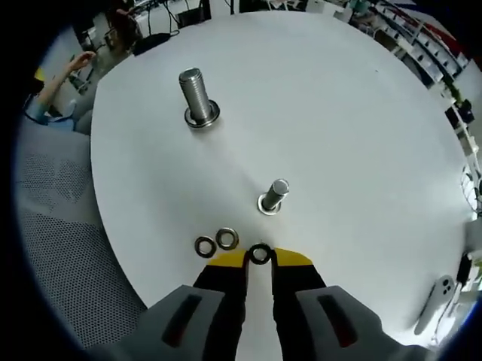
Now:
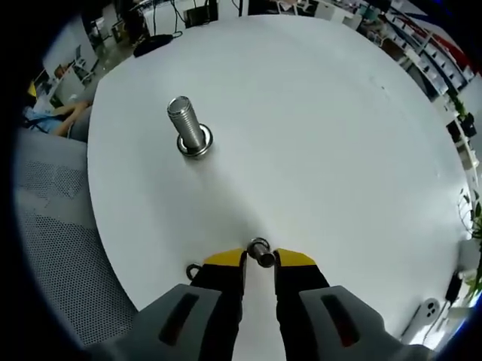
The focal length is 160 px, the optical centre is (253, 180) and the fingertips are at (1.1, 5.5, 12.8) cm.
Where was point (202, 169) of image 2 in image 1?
[208, 140]
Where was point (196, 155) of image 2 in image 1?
[203, 126]
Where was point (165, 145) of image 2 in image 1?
[171, 122]
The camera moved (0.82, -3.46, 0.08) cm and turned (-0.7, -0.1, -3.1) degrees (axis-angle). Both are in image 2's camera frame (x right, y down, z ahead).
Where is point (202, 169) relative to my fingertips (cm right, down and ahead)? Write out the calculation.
In image 1: (208, 140)
Lens distortion: too large to triangulate
Depth by eye ≈ 15.4 cm
Right of the camera ≈ -5.1 cm
Down from the camera ≈ -1.1 cm
Offset = (right, down, depth) − fingertips = (-5.1, -1.1, 15.4) − (1.1, 5.5, 12.8) = (-6.2, -6.6, 2.6) cm
Between the fingers? no
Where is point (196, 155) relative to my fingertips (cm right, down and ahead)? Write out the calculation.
In image 1: (203, 126)
Lens distortion: too large to triangulate
Depth by eye ≈ 14.7 cm
Right of the camera ≈ -5.5 cm
Down from the camera ≈ -2.5 cm
Offset = (right, down, depth) − fingertips = (-5.5, -2.5, 14.7) − (1.1, 5.5, 12.8) = (-6.6, -8.0, 1.9) cm
Between the fingers? no
